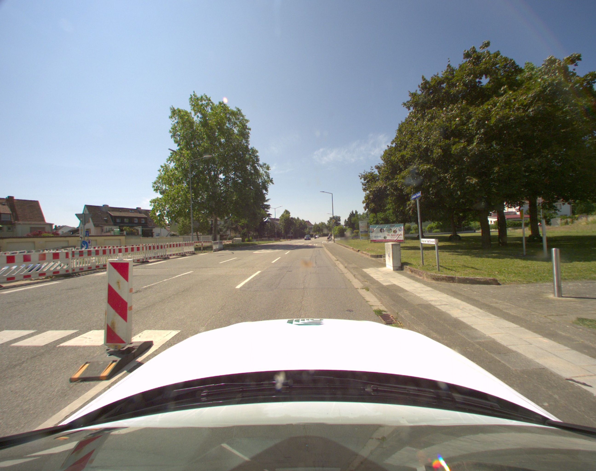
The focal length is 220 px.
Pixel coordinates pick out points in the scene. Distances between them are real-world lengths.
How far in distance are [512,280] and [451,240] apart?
18.9 m

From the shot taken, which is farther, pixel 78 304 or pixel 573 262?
pixel 573 262

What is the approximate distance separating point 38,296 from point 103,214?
68.7 meters

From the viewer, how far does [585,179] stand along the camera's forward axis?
35.7ft

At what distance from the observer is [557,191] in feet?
48.8

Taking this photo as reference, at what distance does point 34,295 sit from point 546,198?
2713 cm

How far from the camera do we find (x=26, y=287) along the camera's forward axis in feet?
23.8

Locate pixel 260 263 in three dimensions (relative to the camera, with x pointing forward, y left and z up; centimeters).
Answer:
(1232, 231, -159)

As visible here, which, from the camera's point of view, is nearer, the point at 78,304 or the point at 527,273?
the point at 78,304

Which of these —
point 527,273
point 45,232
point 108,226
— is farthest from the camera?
point 108,226

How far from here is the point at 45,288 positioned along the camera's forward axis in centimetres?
700

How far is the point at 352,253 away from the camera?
15694mm

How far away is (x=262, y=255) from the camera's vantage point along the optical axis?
1718cm

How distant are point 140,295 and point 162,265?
286 inches

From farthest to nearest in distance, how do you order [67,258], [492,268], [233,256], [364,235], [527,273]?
[364,235], [233,256], [67,258], [492,268], [527,273]

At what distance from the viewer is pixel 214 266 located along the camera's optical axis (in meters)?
11.1

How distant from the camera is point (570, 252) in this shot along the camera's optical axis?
30.6ft

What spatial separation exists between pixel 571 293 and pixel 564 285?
83 centimetres

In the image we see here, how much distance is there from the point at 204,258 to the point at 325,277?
36.6 feet

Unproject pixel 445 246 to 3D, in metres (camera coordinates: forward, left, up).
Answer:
(17.08, -10.94, -0.90)

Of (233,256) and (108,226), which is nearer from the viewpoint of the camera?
(233,256)

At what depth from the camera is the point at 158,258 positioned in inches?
591

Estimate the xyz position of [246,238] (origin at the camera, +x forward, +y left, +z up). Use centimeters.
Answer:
(6335, 1575, -129)
